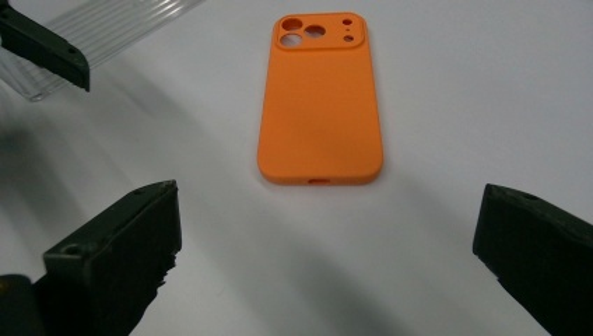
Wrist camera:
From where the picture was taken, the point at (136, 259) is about 0.07m away.
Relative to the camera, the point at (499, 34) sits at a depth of 0.23m.
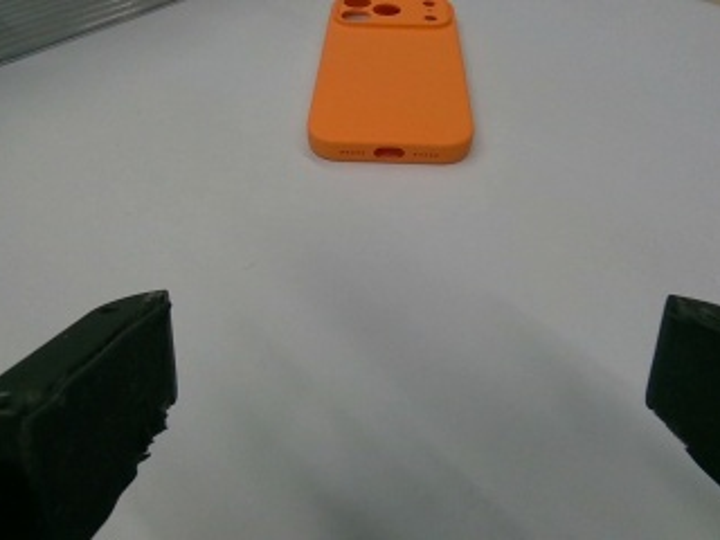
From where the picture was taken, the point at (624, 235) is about 0.19m away.
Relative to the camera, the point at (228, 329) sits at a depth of 0.17m.
